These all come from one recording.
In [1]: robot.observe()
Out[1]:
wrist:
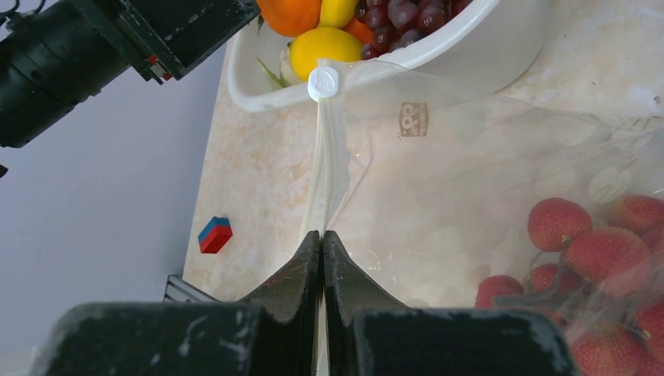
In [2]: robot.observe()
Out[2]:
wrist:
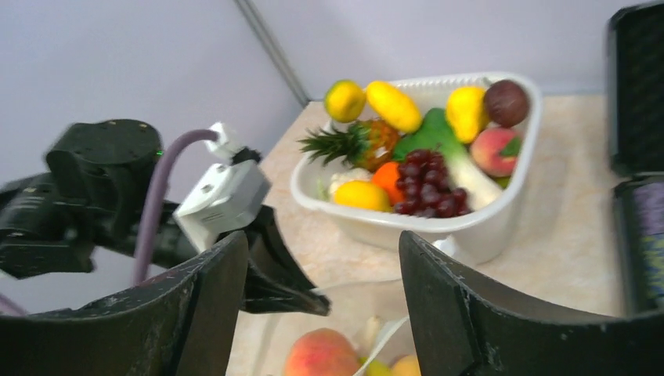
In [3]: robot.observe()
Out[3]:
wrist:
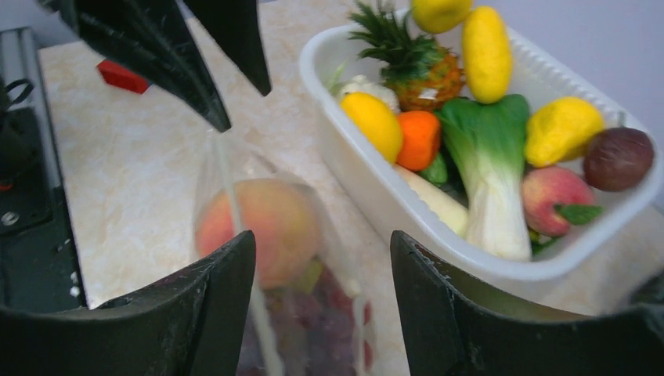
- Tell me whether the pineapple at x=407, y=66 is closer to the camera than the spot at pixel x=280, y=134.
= yes
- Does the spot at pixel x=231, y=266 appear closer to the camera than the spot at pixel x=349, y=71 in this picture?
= yes
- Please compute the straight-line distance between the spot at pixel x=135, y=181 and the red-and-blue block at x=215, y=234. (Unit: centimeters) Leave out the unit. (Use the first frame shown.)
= 25
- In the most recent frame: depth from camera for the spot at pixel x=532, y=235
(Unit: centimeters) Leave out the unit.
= 37
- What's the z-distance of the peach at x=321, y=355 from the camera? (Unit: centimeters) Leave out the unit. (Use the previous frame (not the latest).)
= 30
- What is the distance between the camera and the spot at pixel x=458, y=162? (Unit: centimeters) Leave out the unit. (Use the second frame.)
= 47
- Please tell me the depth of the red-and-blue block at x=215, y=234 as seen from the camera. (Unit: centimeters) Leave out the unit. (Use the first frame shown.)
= 61
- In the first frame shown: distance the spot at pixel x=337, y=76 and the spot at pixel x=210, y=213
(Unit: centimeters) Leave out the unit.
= 60
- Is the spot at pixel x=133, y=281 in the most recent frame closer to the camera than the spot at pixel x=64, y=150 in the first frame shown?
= yes
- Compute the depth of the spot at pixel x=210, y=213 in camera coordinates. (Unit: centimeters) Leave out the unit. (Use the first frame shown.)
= 69
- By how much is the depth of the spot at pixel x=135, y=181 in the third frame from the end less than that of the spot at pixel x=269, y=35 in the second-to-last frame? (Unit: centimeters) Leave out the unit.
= 22
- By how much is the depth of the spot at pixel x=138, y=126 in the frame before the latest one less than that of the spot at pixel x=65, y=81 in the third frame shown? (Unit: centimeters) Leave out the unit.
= 26
